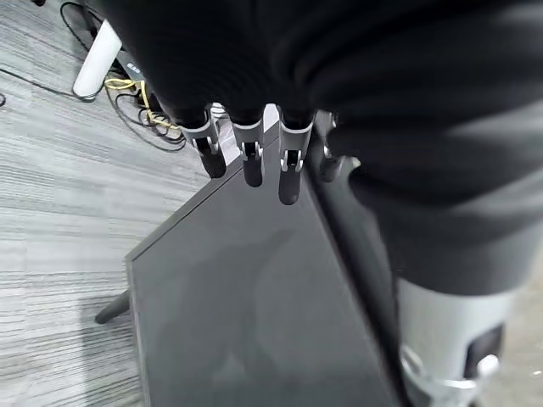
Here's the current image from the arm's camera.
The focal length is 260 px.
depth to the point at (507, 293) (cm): 6.2
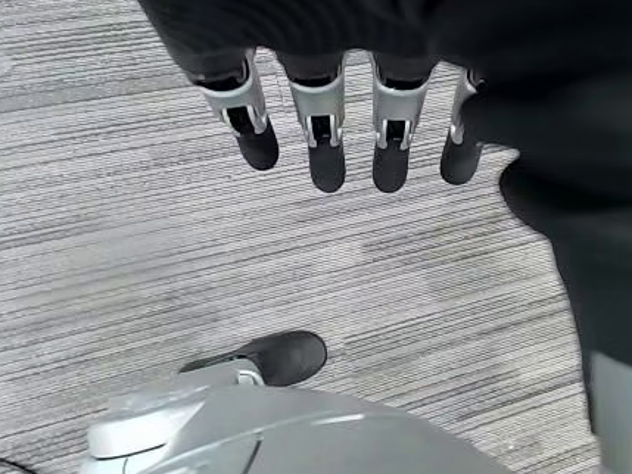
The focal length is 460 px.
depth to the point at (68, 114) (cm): 61.5
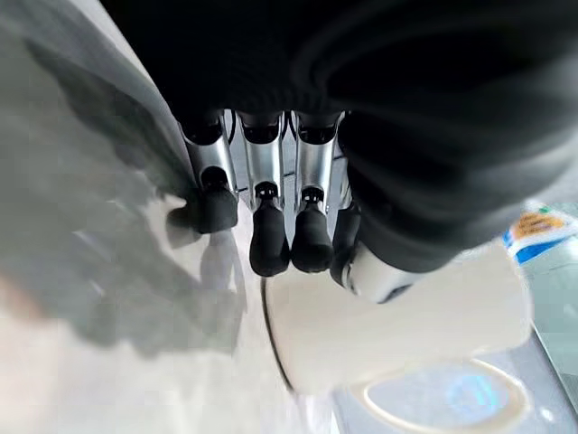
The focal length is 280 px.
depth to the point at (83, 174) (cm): 6.1
